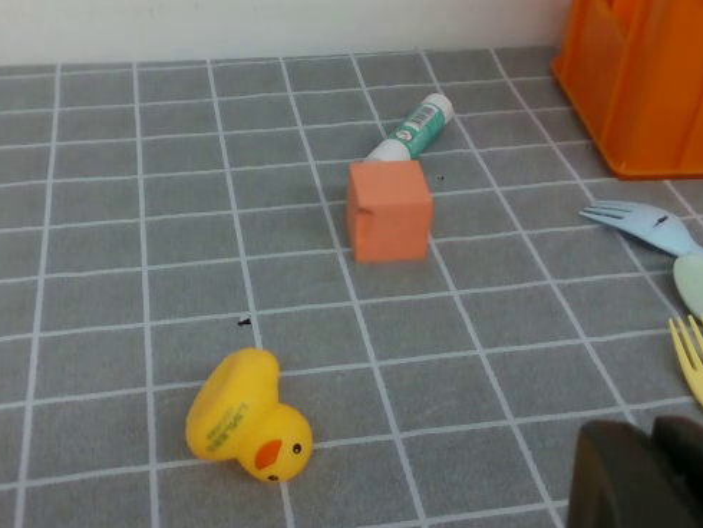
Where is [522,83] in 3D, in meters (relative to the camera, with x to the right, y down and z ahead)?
(0.118, -0.124, 0.608)

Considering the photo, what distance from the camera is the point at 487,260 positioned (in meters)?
0.455

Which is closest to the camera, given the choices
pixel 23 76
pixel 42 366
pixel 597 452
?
pixel 597 452

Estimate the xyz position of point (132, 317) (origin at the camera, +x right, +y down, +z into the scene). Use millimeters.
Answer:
(-104, 26, 408)

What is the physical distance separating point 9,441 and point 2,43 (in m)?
0.338

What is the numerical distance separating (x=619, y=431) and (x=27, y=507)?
0.278 meters

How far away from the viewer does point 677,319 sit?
1.403 ft

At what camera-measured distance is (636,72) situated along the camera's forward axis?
48.5cm

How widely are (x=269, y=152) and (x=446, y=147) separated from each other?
0.110 meters

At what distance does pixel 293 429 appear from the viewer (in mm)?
336

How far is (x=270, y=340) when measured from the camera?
40.1 cm

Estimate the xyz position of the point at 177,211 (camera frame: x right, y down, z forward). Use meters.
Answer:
(-0.096, -0.029, 0.474)

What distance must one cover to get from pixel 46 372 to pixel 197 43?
1.013ft

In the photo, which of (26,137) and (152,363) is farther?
(26,137)

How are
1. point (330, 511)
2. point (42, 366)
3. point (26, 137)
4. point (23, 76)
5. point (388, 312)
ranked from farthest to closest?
point (23, 76) > point (26, 137) > point (388, 312) > point (42, 366) > point (330, 511)

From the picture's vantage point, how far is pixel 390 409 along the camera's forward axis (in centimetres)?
37.4

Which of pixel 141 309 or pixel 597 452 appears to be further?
pixel 141 309

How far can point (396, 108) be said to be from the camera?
0.573 meters

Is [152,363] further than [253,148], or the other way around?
[253,148]

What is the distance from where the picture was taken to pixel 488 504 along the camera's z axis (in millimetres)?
341

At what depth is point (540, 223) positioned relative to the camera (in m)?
0.483

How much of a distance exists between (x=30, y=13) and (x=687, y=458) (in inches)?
22.41

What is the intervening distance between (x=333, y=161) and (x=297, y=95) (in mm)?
82
